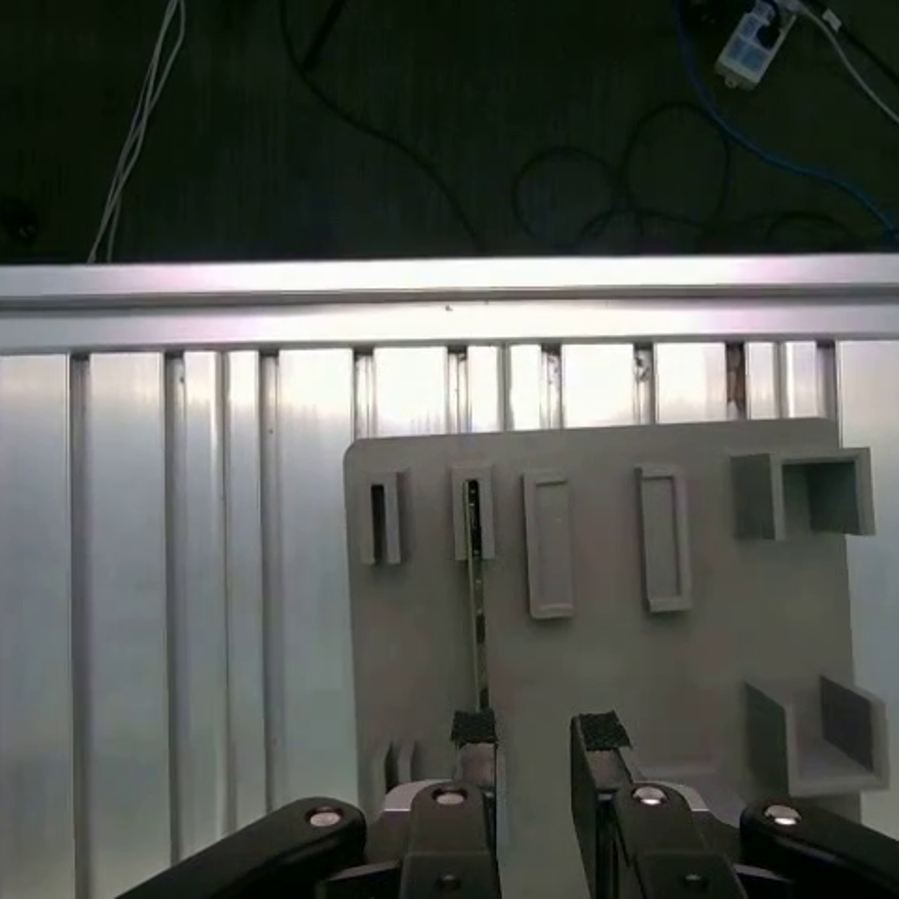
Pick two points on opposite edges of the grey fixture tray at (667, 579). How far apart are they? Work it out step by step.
True size: about 20.6 cm
Opposite edges: (356, 672), (850, 648)
Size in pixels = sqrt((850 - 356)^2 + (672 - 648)^2) = 495 px
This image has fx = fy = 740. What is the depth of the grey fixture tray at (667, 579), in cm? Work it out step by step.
Depth = focal length * true size / size in pixels = 740 * 20.6 / 495 = 30.8 cm
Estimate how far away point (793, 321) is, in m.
0.320
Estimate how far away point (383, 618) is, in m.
0.304
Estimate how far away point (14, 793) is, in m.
0.304
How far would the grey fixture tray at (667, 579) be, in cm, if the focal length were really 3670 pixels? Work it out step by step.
Depth = focal length * true size / size in pixels = 3670 * 20.6 / 495 = 152.7 cm
